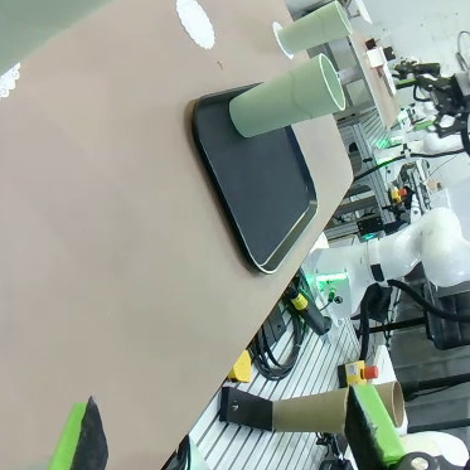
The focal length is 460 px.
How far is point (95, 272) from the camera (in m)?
0.387
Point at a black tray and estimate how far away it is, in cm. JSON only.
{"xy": [261, 177], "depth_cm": 70.8}
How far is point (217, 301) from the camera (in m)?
0.531
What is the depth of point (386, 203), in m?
2.492
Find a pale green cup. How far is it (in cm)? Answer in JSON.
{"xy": [306, 92], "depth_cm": 58.2}
